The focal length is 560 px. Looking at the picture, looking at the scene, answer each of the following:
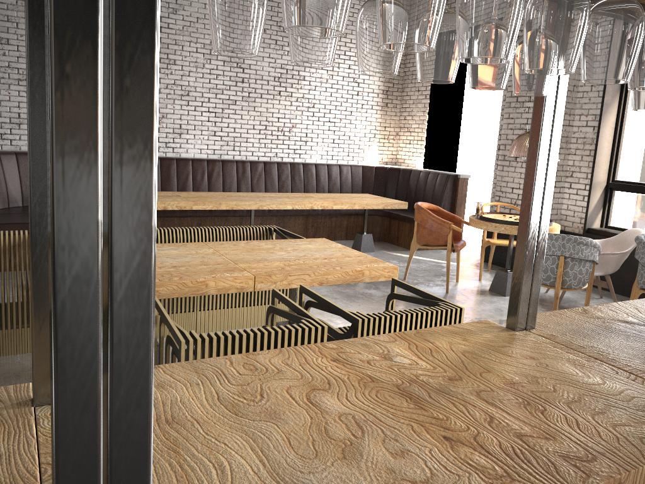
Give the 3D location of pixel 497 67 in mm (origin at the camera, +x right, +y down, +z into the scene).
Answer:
(375, -348, 1193)

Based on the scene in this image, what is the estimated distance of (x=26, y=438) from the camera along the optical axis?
0.90 meters

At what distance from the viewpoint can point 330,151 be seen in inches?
370

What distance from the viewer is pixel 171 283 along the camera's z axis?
9.54 ft

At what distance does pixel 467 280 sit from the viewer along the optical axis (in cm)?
661

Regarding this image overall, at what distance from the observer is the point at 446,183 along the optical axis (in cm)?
825

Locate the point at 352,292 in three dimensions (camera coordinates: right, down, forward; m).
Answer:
(0.31, 0.64, 5.74)

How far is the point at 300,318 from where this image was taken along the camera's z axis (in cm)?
263

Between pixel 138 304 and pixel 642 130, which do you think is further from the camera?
pixel 642 130

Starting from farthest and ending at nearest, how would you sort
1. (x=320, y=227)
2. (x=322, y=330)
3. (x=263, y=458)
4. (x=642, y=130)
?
(x=320, y=227)
(x=642, y=130)
(x=322, y=330)
(x=263, y=458)

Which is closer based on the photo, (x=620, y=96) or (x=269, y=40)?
(x=620, y=96)

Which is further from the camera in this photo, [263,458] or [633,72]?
[633,72]

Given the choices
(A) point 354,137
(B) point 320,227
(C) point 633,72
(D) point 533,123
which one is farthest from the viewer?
(A) point 354,137

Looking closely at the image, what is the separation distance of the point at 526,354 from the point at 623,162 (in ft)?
20.2

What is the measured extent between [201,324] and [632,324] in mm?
3214

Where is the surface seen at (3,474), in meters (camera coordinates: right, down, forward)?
(-0.46, 0.35, 0.81)

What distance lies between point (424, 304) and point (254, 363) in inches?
79.4

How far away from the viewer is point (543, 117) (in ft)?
4.90

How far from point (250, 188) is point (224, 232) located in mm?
3486

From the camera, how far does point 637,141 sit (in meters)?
6.50

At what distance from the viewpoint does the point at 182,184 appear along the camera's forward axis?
7.75 m

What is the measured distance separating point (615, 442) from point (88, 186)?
39.5 inches

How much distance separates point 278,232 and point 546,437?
4.04 metres
